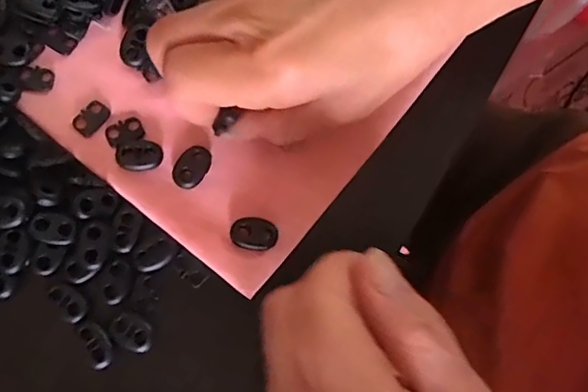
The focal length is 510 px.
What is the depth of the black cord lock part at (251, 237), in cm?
23.9
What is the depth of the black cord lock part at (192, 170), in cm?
24.5
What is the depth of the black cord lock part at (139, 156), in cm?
24.5
